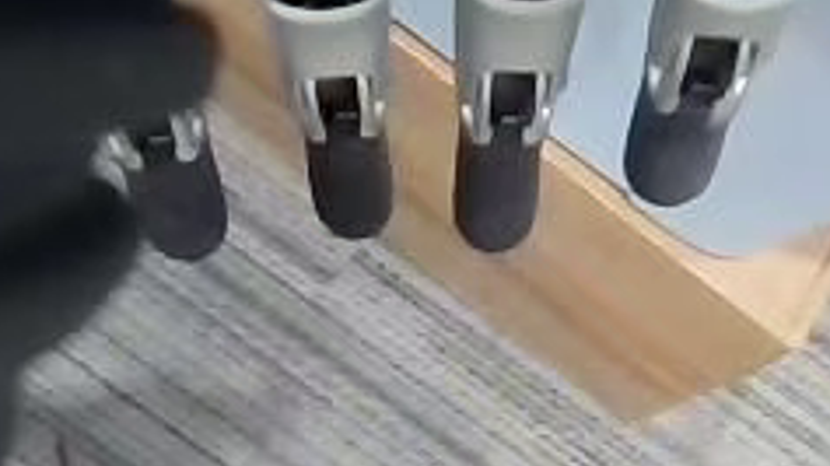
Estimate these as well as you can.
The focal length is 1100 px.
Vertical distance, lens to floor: 63.2 cm
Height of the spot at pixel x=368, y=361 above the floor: 0.0 cm
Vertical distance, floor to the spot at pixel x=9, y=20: 57.6 cm
